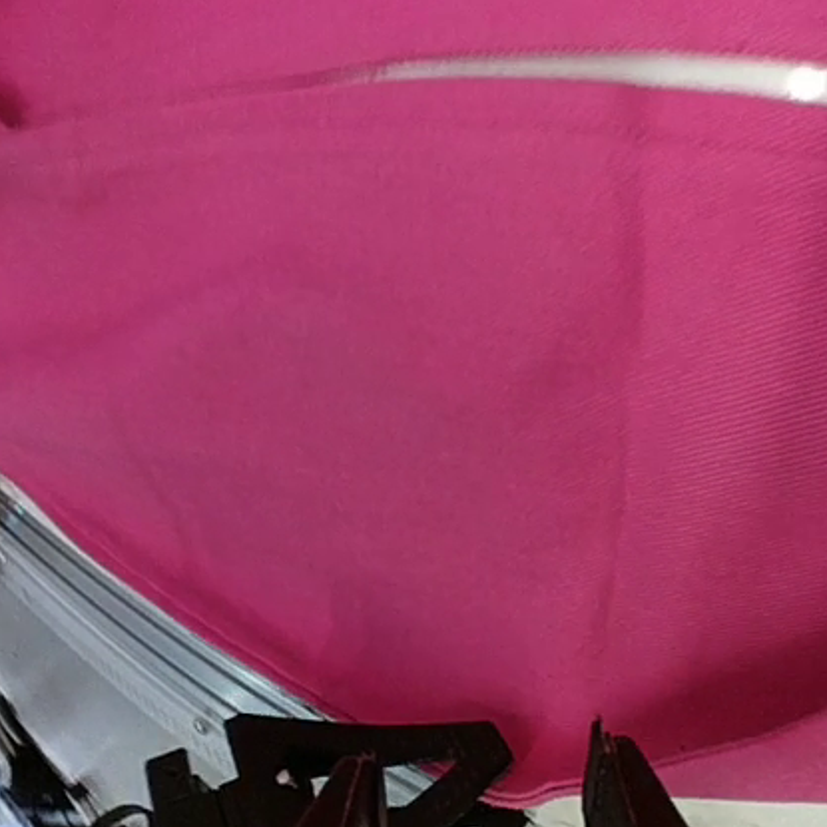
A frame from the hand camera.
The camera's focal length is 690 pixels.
Gripper aimed at the magenta cloth located at (437, 363), within 50 mm?
[1] Yes
[2] No
1
Depth of the magenta cloth located at (437, 363) from the viewer?
[1] 79 mm
[2] 168 mm
2
